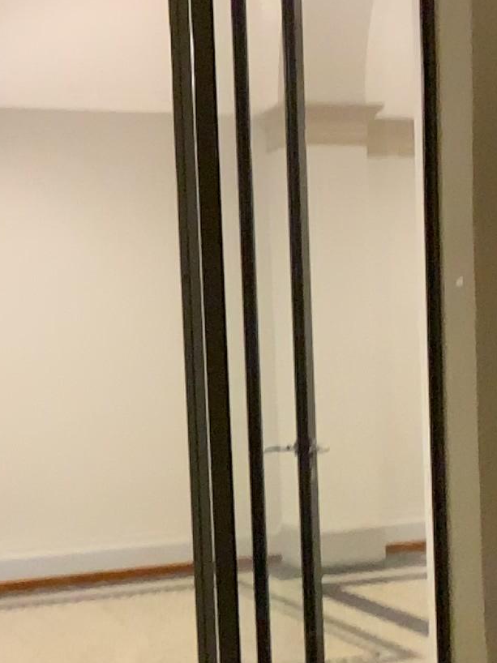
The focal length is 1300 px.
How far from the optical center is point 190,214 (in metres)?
4.28

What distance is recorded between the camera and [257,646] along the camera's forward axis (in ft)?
14.5

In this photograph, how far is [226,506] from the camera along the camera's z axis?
4.30m

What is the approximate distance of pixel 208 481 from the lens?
169 inches

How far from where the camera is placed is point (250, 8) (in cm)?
477

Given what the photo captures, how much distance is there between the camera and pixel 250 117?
4777 mm

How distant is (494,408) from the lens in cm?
433

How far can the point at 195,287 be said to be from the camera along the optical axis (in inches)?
168
